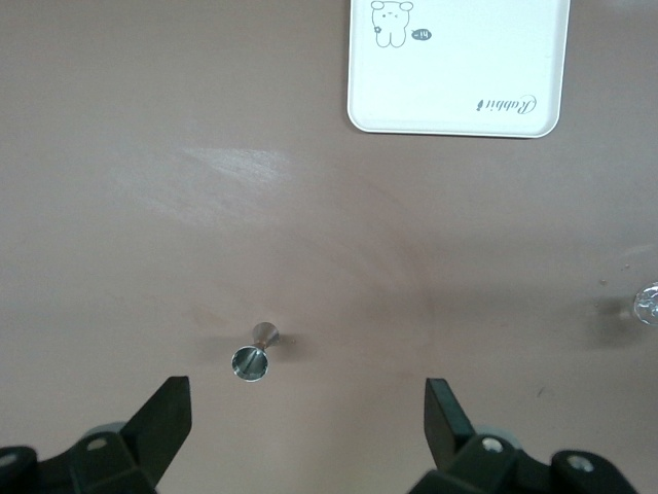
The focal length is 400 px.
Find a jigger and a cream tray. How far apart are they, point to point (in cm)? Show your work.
Jigger: pixel (255, 356), depth ≈ 52.2 cm
Cream tray: pixel (457, 68), depth ≈ 57.2 cm
Difference in the image plane ≈ 49.1 cm
Depth difference = 57.2 − 52.2 = 5.0 cm
Distance = √(difference in the image plane² + depth difference²) = √(49.1² + 5.0²) = 49.4 cm
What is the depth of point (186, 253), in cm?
60.7
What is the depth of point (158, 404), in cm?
13.0
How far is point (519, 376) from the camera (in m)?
0.633
